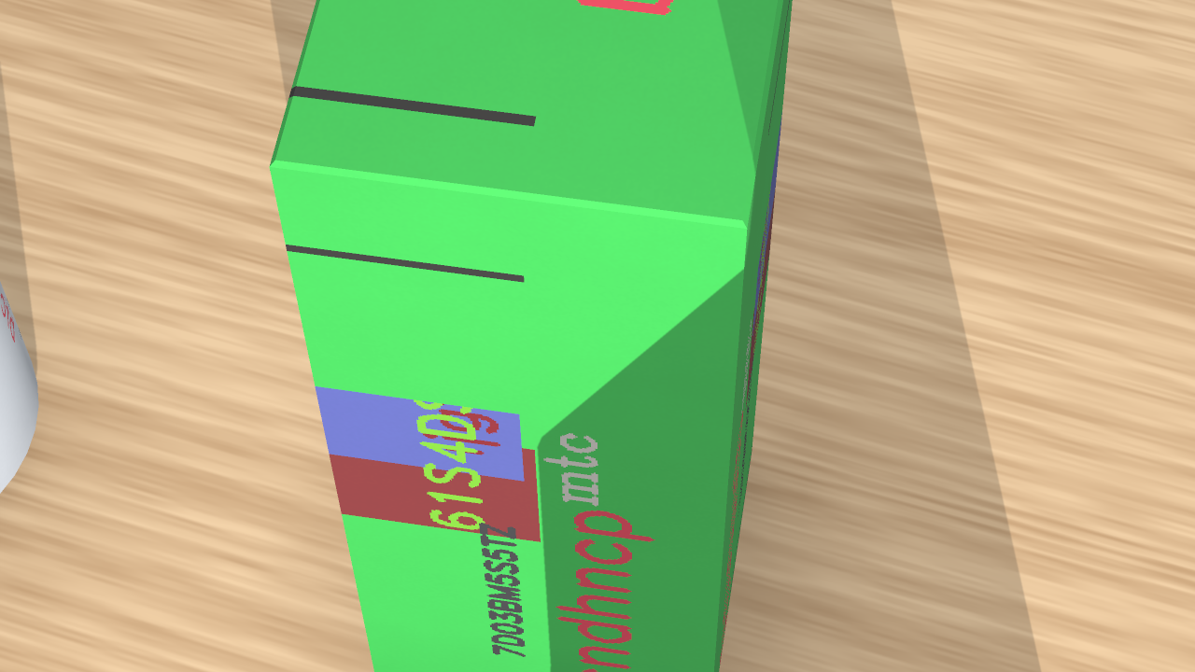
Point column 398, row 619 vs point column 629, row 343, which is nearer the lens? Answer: Point column 629, row 343.
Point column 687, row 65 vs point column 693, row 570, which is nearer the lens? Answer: Point column 687, row 65.
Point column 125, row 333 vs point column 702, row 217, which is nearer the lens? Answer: Point column 702, row 217.
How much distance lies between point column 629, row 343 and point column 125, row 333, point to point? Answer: 21.9cm.
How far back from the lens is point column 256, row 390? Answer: 57.3cm.
